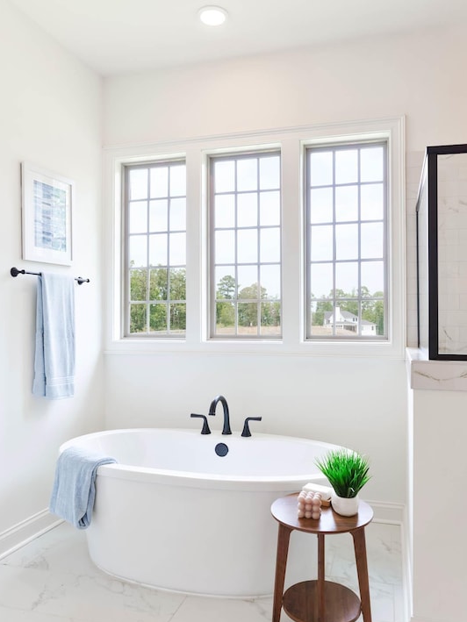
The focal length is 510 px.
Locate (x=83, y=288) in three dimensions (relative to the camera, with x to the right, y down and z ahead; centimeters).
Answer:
(-96, -15, 332)

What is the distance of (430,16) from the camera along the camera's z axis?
276 cm

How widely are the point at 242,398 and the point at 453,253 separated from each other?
1.70 m

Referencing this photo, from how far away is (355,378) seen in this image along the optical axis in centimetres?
303

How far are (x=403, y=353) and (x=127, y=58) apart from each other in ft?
8.19

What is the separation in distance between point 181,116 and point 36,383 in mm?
1905

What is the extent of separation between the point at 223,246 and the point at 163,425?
1.24 m

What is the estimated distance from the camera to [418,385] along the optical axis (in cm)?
187

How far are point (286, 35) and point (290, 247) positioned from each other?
4.04 feet

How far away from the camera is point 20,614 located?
2118mm

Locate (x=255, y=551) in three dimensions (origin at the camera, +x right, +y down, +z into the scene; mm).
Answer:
(91, 1013, 2175)

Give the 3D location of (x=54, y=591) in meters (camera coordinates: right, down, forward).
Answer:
(-0.78, 1.23, 2.28)

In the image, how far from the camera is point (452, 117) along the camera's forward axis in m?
2.84

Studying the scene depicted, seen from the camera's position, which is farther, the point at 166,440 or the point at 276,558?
the point at 166,440

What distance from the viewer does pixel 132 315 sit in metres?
3.62

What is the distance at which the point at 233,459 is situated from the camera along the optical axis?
2.98m

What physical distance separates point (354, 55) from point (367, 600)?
2.83 m

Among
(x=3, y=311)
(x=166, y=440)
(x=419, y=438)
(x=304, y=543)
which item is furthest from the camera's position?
(x=166, y=440)

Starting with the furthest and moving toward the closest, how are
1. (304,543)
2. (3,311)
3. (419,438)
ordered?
(3,311)
(304,543)
(419,438)

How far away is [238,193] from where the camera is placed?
340cm

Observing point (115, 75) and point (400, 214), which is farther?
point (115, 75)

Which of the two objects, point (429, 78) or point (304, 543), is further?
point (429, 78)

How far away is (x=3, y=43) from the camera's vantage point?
2.64m
